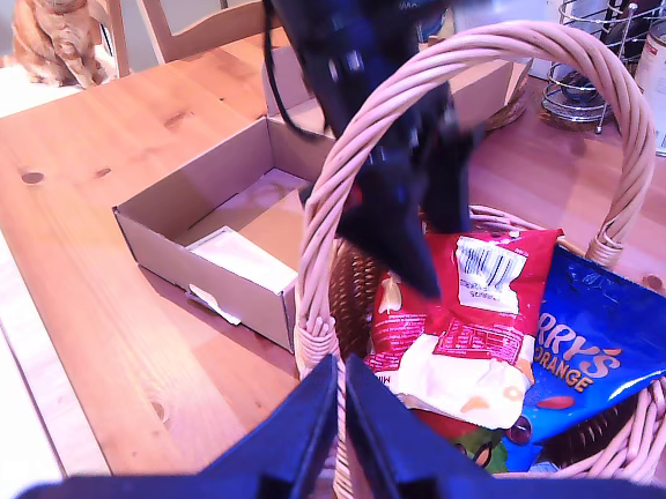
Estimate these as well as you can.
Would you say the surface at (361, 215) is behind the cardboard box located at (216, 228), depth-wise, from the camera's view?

no

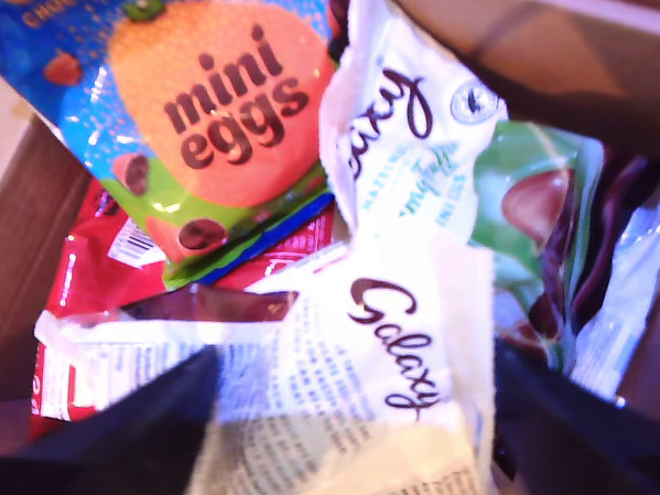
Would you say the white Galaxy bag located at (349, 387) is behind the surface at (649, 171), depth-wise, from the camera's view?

no

